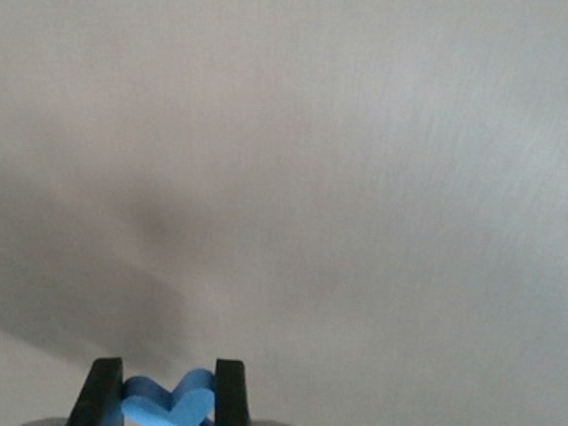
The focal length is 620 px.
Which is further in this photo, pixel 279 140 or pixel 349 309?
pixel 349 309

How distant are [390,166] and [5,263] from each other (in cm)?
11.1

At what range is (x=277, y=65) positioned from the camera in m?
0.160

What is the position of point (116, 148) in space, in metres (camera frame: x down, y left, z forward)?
(-0.017, 0.045, 0.160)

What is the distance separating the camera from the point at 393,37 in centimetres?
16.3

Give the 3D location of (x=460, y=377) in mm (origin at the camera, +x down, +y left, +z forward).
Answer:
(51, -54, 202)

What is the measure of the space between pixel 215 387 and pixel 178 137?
64 millimetres

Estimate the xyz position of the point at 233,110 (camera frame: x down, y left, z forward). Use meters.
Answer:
(-0.027, 0.014, 0.162)

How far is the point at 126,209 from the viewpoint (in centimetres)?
16.6

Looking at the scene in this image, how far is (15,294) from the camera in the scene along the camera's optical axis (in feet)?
0.554

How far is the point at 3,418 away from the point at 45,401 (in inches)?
0.57

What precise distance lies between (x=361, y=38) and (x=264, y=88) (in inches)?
1.10

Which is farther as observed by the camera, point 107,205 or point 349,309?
point 349,309

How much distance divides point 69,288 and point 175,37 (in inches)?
3.02

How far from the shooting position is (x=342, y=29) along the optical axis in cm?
16.0

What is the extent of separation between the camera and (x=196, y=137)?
0.163 m

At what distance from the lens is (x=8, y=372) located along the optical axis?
0.177 meters

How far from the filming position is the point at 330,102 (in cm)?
16.6

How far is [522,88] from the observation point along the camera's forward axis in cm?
17.3

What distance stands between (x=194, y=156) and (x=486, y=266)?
3.61 inches
